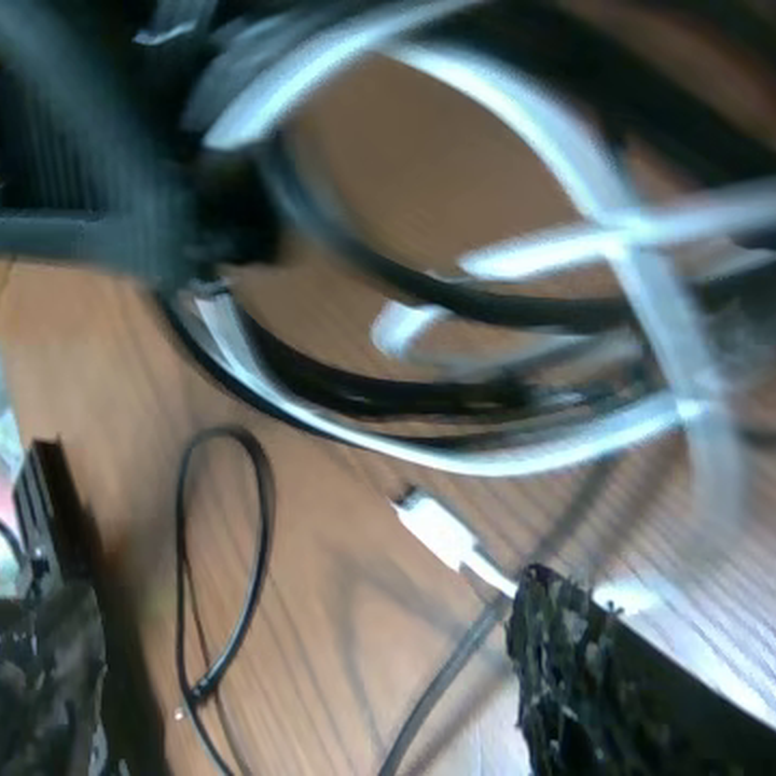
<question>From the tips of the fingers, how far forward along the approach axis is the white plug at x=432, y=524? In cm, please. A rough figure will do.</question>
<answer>approx. 14cm</answer>
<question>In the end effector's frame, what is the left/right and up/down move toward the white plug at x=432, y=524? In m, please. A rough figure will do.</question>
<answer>right 0.05m, down 0.08m</answer>
